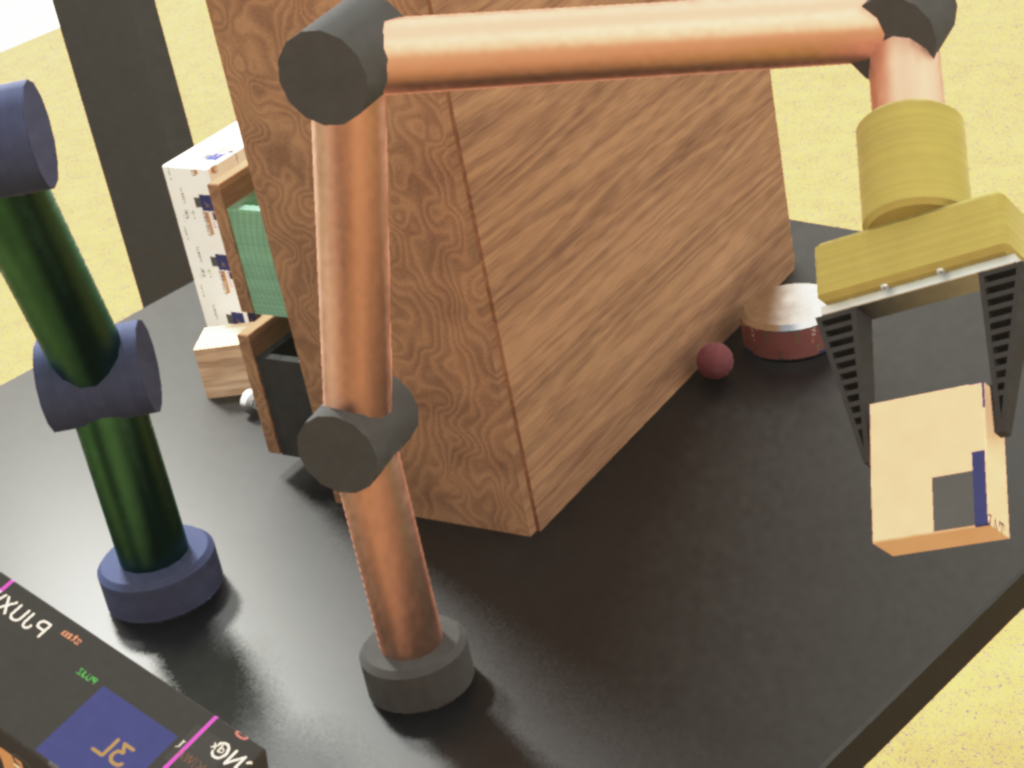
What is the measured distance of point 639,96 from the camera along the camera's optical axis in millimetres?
1509

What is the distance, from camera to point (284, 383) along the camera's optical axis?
1557 millimetres

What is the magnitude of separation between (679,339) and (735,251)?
0.378 feet

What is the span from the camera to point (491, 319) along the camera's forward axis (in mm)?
1377

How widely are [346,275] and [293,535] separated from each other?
0.423m

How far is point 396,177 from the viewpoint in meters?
1.349

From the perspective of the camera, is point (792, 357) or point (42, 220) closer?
point (42, 220)

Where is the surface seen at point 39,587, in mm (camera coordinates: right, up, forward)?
(-365, -157, 1517)

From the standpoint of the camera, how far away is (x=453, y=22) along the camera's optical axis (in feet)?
3.582

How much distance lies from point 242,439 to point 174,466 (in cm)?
6.2

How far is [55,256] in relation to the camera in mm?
1259

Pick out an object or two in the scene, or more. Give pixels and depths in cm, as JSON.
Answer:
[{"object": "ball", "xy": [714, 360], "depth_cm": 159.7}]

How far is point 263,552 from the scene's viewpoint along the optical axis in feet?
4.926

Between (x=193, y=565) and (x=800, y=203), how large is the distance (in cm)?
285.5

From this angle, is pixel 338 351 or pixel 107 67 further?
pixel 107 67

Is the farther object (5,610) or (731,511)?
(731,511)

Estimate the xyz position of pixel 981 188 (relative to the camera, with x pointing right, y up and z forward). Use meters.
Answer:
(0.960, 0.400, 4.015)

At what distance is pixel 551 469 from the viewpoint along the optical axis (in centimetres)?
145.9
